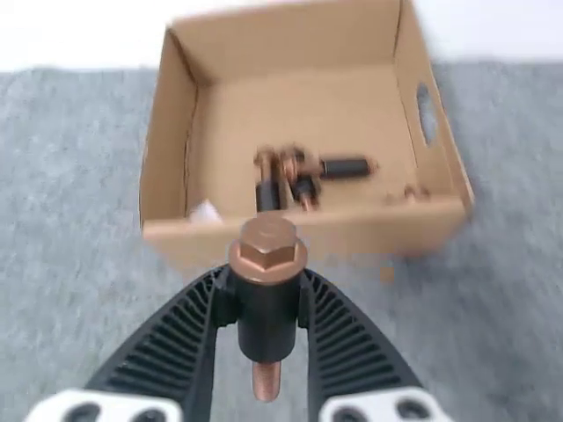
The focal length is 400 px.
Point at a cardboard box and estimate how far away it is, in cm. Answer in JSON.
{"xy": [323, 76], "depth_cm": 36.6}
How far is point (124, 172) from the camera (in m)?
0.342
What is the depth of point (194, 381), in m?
0.084
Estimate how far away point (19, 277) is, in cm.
30.4
